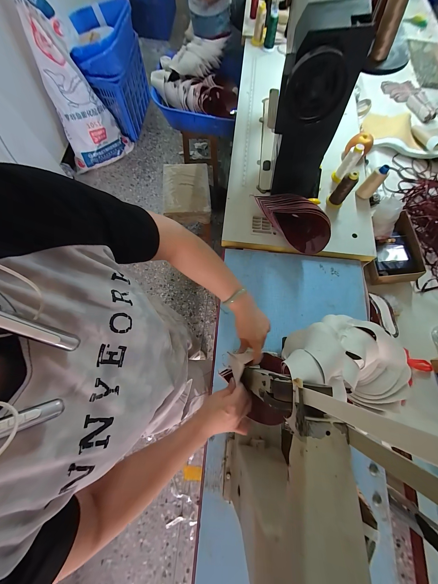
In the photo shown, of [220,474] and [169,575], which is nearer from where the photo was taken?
[220,474]

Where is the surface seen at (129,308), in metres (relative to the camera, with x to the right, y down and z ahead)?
(-0.108, 0.022, 0.251)

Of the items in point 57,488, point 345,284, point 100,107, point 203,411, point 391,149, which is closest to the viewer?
point 57,488

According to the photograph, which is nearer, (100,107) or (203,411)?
(203,411)

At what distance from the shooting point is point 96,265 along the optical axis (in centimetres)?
22.7

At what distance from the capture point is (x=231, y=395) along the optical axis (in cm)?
42.1

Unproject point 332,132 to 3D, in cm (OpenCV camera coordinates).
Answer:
(28.0, -38.6, 50.5)

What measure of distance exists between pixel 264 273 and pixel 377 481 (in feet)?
2.158

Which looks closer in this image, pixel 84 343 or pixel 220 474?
pixel 84 343

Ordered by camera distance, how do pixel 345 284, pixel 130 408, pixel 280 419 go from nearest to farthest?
pixel 130 408, pixel 280 419, pixel 345 284

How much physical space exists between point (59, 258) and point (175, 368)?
29.9cm

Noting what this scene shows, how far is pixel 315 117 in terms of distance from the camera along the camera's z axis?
0.448 metres

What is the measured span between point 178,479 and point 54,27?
2.771 meters

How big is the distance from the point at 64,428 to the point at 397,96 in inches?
75.84

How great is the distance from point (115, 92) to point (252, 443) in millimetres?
2361

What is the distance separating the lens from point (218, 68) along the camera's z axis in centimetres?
124.5

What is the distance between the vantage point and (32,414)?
0.154 metres

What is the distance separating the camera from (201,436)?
1.221 feet

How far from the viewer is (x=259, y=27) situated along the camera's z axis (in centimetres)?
104.6

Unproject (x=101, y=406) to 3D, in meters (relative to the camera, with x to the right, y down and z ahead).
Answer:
(-0.122, 0.121, 0.212)

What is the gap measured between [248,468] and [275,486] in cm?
8.2

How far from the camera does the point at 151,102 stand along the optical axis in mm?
1948

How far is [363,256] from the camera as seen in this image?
0.714m
